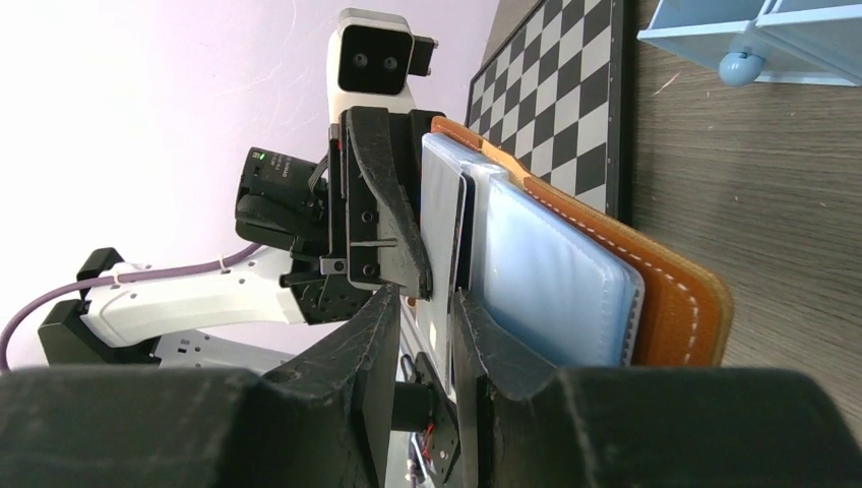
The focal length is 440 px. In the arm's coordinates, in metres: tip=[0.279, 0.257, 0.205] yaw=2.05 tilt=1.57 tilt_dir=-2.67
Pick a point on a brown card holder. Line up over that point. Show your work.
Brown card holder: pixel (686, 314)
Going straight down, the gripper lands at: (795, 381)
Offset right in the image ≈ 0.069 m (measured parallel to the ground, though from here the point appears left of the landing spot)
Offset up in the image ≈ -0.040 m (measured parallel to the ground, though from here the point appears above the landing spot)
Image right, in the arm's axes = (cos(yaw), sin(yaw)) = (cos(2.05), sin(2.05)) = (-0.461, 0.887)
Image up, in the arm's axes = (-sin(yaw), cos(yaw)) = (-0.887, -0.461)
Move = offset right × image right + offset up × image up = 0.069 × (-0.461, 0.887) + (-0.040) × (-0.887, -0.461) = (0.004, 0.080) m
New position = tip + move = (0.279, 0.257) + (0.004, 0.080) = (0.283, 0.337) m
Distance to move = √(0.004² + 0.080²) = 0.080 m
Lined up already (within 0.02 m)? 0.080 ≥ 0.02, so no
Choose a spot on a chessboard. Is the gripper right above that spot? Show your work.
Chessboard: pixel (552, 86)
Going straight down, the gripper lands at: (795, 381)
Offset right in the image ≈ -0.051 m
Offset up in the image ≈ 0.315 m
Image right, in the arm's axes = (cos(yaw), sin(yaw)) = (cos(2.05), sin(2.05)) = (-0.461, 0.887)
Image up, in the arm's axes = (-sin(yaw), cos(yaw)) = (-0.887, -0.461)
Move = offset right × image right + offset up × image up = -0.051 × (-0.461, 0.887) + 0.315 × (-0.887, -0.461) = (-0.256, -0.190) m
New position = tip + move = (0.279, 0.257) + (-0.256, -0.190) = (0.023, 0.067) m
Distance to move = √((-0.256)² + (-0.190)²) = 0.319 m
Lined up (within 0.02 m)? 0.319 ≥ 0.02, so no
